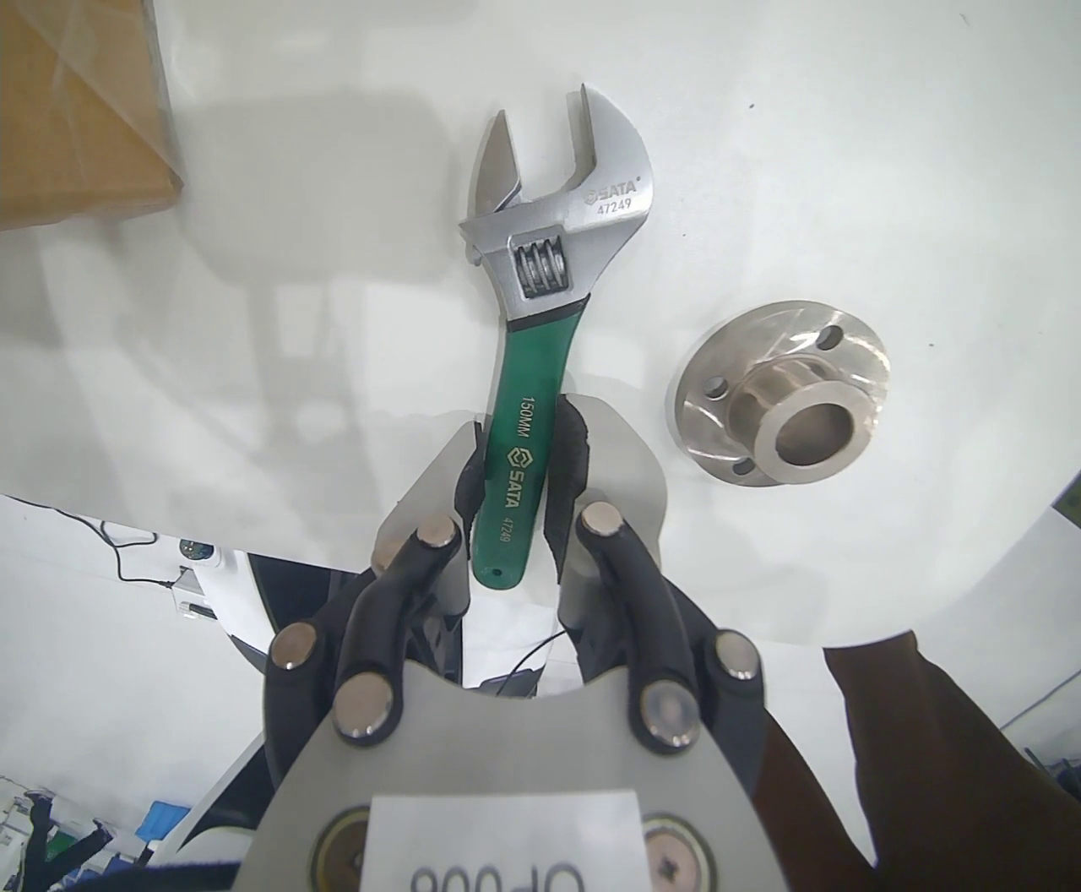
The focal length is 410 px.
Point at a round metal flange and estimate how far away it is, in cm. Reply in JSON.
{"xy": [782, 394], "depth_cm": 9.4}
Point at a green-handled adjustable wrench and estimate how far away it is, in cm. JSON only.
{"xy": [542, 252], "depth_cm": 9.7}
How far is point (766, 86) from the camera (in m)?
0.081
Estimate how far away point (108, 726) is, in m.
1.669
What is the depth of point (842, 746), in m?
1.241
